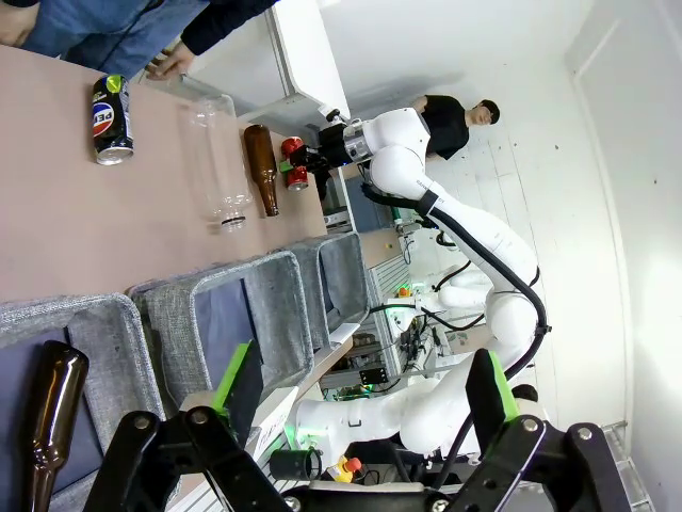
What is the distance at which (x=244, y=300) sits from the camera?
0.67 metres

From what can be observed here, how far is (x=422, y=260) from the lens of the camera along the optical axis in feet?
10.51

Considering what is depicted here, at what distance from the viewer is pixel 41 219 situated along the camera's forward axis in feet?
1.10

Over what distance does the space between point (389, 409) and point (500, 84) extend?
12.265 ft

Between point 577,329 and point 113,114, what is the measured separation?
400.1 centimetres

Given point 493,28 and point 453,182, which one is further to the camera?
point 453,182

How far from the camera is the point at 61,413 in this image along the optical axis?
0.27m

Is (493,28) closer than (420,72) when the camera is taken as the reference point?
Yes

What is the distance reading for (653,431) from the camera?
2515mm

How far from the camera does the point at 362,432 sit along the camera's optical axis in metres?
0.91

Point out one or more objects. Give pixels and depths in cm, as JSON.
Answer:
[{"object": "red can", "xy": [297, 179], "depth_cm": 91.9}, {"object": "black can", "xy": [111, 118], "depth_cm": 40.6}]

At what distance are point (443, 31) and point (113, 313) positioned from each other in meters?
3.04

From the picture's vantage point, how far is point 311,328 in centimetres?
75.6

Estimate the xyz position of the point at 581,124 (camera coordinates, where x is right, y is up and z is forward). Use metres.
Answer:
(2.442, 1.397, 3.228)

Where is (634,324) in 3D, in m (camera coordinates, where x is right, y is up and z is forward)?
(2.862, -0.613, 2.968)

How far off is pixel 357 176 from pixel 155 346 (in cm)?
169.8

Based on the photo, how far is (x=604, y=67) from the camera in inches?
102.94

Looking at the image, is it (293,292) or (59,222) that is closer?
(59,222)
